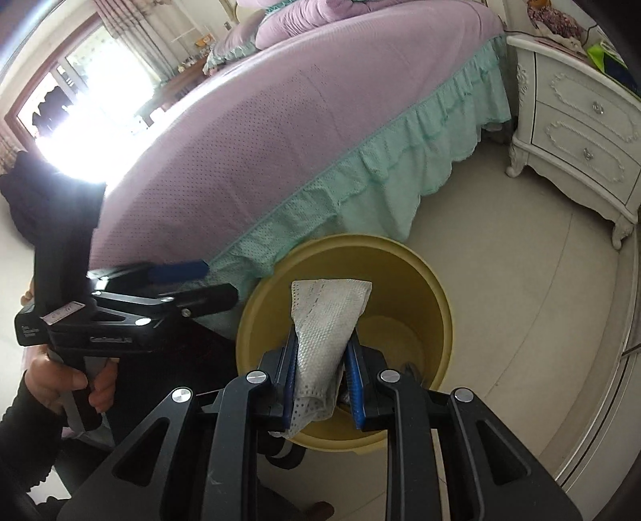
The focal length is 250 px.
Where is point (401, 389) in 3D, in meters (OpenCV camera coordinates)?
(0.026, 0.038, 0.069)

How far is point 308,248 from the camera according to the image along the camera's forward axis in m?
0.38

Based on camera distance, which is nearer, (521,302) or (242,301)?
(242,301)

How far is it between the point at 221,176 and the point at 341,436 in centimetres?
33.9

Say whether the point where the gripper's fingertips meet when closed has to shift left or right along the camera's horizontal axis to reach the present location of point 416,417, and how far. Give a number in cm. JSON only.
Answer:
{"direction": "right", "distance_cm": 2.6}

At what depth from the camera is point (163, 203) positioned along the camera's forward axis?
22.5cm

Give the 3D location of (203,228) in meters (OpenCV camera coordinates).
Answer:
(-0.141, -0.050, 0.273)

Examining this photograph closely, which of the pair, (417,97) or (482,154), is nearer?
(417,97)

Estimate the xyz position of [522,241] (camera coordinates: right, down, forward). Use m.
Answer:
(0.548, -0.075, 0.493)

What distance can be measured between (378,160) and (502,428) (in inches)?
15.28

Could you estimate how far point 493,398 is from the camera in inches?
14.33

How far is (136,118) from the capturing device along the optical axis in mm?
1458

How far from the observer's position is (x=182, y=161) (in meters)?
0.22

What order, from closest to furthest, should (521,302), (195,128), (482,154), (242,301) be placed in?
(195,128) < (242,301) < (521,302) < (482,154)

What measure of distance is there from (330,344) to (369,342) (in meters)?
0.43

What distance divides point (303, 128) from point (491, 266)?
20.91 inches

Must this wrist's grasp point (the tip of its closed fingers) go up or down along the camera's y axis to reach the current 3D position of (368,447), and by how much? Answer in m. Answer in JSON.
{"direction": "down", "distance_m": 0.154}

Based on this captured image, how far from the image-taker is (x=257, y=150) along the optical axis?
25.5 cm

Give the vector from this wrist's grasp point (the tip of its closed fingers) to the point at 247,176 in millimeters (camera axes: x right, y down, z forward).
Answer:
(-86, -147, 140)

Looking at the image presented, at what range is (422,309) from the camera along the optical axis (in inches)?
13.86

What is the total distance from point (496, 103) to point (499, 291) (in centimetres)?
50.6

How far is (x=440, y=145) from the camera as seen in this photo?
42.8 cm

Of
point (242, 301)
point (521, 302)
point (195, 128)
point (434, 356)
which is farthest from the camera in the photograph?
point (521, 302)

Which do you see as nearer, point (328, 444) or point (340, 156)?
point (328, 444)

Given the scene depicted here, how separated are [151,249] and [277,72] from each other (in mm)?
265

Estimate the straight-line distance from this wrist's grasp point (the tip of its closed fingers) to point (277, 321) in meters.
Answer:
0.28

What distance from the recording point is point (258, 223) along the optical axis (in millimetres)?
325
